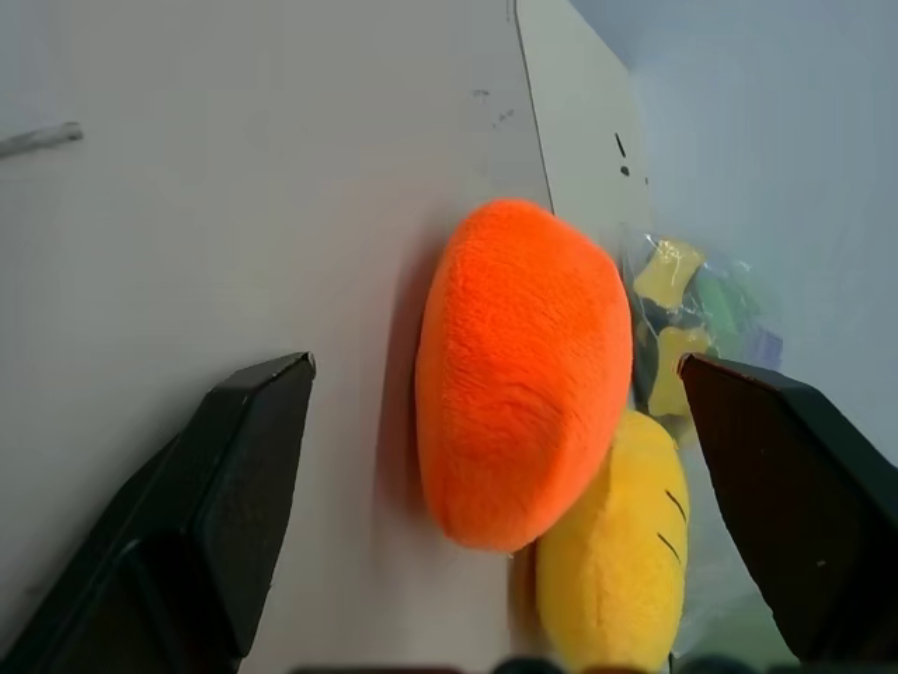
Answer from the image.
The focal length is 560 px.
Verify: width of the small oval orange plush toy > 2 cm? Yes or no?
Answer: Yes.
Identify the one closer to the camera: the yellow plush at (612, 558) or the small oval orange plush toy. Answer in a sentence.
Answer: For the yellow plush at (612, 558) versus the small oval orange plush toy, closer to the camera is the small oval orange plush toy.
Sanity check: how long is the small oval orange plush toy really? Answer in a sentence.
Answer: A ruler laid along the small oval orange plush toy would read about 8.3 cm.
